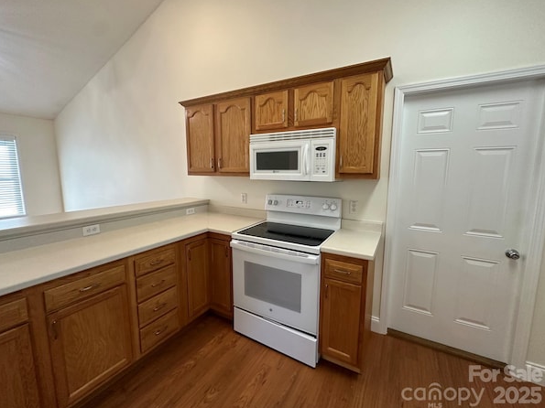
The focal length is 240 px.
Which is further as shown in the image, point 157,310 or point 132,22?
point 132,22

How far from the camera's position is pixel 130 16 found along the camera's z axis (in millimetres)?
3020

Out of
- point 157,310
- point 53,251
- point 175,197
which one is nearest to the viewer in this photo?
point 53,251

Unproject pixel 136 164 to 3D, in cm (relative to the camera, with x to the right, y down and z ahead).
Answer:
(-210, -61, 361)

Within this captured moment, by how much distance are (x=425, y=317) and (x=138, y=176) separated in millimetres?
3961

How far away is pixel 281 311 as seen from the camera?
1.89 meters

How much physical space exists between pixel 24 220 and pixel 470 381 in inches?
132

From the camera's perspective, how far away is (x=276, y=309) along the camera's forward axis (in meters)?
1.91

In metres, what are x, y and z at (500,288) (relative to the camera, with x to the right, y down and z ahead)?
(1.67, 0.62, 1.77)

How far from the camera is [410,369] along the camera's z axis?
5.98ft

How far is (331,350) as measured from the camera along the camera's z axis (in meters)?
1.76

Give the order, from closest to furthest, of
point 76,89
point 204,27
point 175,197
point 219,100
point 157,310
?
point 157,310 → point 219,100 → point 204,27 → point 175,197 → point 76,89

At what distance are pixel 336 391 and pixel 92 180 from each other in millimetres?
4809

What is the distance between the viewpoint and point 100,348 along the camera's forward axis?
1.49m

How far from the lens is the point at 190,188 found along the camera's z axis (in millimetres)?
3145

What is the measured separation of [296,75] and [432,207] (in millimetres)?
1674

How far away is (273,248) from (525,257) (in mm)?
1729

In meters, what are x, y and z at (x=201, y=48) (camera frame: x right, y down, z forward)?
(-0.84, -1.84, 2.76)

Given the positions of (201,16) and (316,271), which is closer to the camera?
(316,271)

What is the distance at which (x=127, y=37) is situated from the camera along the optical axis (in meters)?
3.32

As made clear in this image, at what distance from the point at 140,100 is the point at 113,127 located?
0.82 meters

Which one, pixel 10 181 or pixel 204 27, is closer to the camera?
pixel 204 27

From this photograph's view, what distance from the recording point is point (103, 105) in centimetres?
382
